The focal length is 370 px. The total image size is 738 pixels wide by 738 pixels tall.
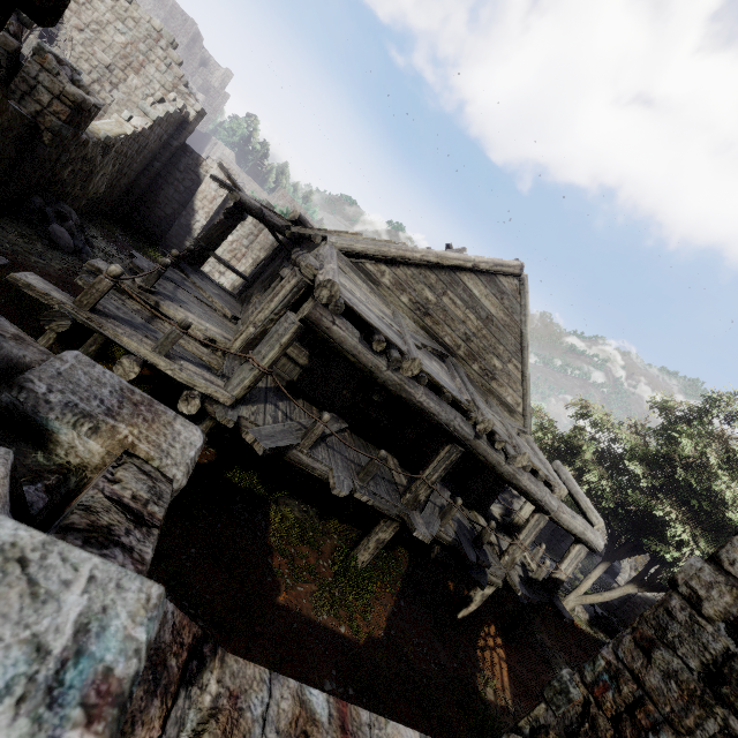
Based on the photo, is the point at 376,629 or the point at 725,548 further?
the point at 376,629

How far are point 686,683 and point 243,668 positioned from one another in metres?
2.84

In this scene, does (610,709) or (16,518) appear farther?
(610,709)

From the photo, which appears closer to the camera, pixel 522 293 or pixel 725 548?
pixel 725 548

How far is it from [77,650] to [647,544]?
2046 centimetres

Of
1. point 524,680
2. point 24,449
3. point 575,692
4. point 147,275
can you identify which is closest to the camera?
point 24,449

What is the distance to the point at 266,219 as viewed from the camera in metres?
11.7

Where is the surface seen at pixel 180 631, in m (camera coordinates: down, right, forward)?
(1.16, -0.83, 1.63)

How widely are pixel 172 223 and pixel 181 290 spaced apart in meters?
16.3

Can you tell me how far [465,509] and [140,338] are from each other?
10202 millimetres

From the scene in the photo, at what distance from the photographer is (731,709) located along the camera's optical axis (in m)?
2.23

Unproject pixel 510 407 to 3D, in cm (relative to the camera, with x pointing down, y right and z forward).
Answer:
(119, 435, 1136)

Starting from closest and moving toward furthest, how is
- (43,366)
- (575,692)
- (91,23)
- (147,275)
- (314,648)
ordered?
(43,366) < (575,692) < (314,648) < (147,275) < (91,23)

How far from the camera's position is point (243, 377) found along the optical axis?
617cm

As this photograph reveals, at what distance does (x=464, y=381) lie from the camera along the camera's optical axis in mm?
9141

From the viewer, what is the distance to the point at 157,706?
1.45m

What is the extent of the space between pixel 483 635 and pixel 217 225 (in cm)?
1436

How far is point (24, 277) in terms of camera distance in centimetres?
486

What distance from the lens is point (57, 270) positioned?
10.9 metres

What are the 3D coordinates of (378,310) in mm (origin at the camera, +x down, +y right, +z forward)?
(-1231, 207, 7801)

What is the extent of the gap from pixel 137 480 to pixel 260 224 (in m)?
25.6

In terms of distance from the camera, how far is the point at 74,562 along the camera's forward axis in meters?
0.59

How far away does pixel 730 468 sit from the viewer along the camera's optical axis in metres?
13.5
